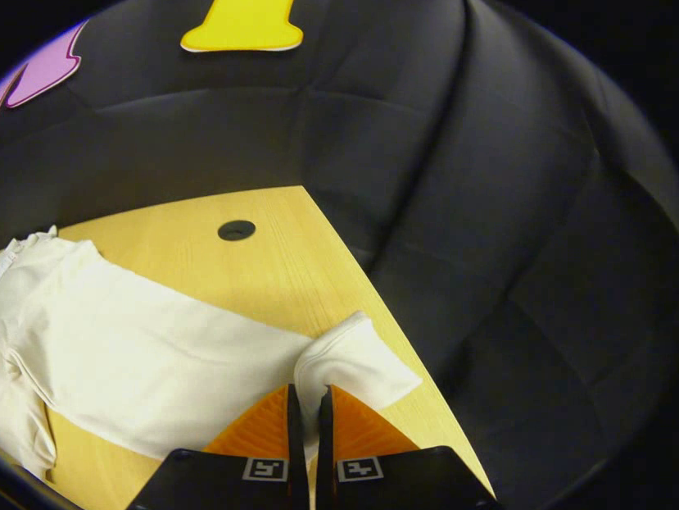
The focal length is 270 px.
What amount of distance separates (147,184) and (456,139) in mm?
541

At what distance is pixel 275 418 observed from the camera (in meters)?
0.09

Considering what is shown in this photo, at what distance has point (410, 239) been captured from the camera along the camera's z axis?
0.51 m

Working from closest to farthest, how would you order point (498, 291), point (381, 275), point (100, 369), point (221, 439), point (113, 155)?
point (221, 439), point (100, 369), point (113, 155), point (498, 291), point (381, 275)

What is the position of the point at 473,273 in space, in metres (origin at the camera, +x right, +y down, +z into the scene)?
(0.270, 0.036, 0.476)

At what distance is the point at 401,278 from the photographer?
55.0 cm

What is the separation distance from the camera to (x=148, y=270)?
0.26 meters

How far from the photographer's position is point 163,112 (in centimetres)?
26.4

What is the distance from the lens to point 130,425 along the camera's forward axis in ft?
0.35

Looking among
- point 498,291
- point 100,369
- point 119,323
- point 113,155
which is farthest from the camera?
point 498,291

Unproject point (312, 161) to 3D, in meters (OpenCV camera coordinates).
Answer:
(-0.046, -0.199, 0.460)

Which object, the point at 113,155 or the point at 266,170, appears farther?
the point at 266,170

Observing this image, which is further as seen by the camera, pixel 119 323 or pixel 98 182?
pixel 98 182

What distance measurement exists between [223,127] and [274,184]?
16.7 cm

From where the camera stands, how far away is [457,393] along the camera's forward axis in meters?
0.54

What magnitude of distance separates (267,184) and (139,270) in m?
0.29

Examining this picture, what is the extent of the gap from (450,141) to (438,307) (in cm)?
39.0

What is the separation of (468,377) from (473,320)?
16.8cm

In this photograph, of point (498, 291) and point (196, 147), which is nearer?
point (196, 147)

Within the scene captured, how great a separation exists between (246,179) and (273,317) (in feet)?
1.04

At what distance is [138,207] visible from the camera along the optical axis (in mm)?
372

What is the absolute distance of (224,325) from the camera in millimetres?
218

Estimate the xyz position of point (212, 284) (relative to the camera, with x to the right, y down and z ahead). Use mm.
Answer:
(-140, 36, 264)
